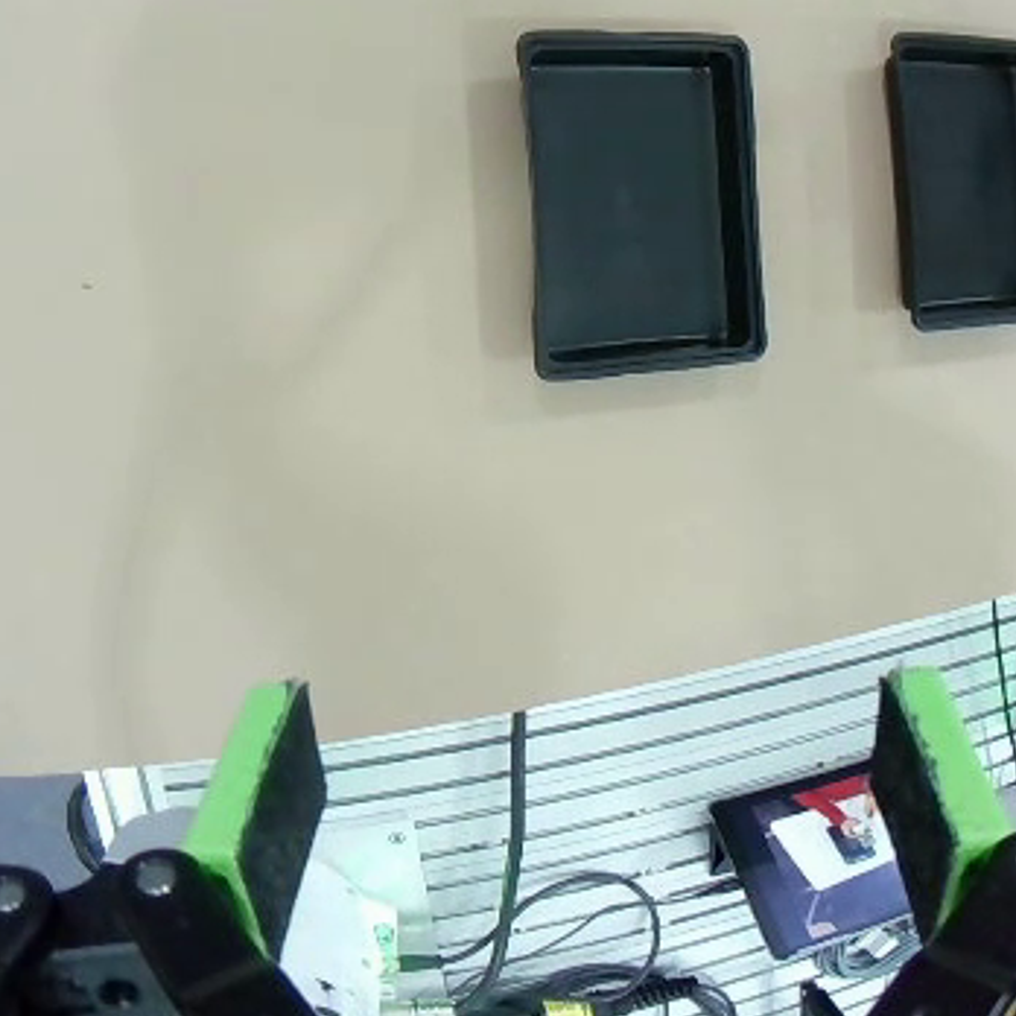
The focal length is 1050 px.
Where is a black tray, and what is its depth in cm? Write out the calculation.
Location: (637, 121)
Endpoints: (632, 36), (651, 368)
Apparent size = sqrt((651 - 632)^2 + (368 - 36)^2) = 333 px
Real size: about 18.9 cm
Depth = focal length * real size / apparent size = 1050 * 18.9 / 333 = 59.6 cm
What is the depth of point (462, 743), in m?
0.747
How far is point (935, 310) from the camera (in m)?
0.662
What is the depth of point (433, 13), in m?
0.558
